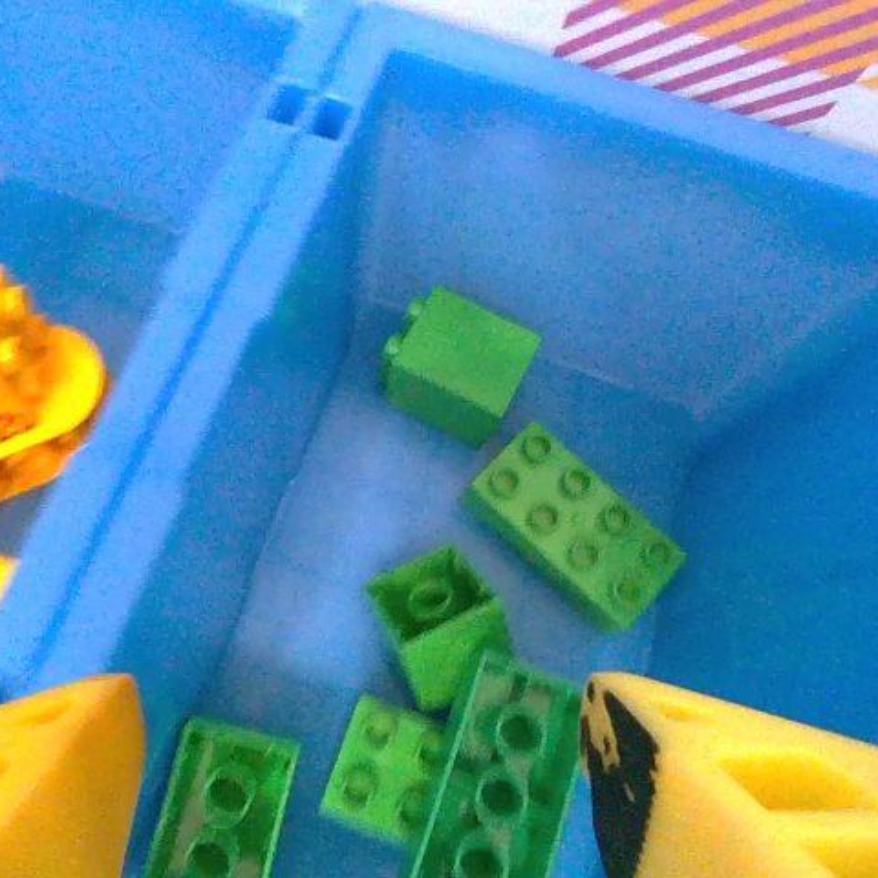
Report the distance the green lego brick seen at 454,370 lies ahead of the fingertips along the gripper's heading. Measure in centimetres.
about 14.2 cm
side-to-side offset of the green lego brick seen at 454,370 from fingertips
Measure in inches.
right: 1.2 in
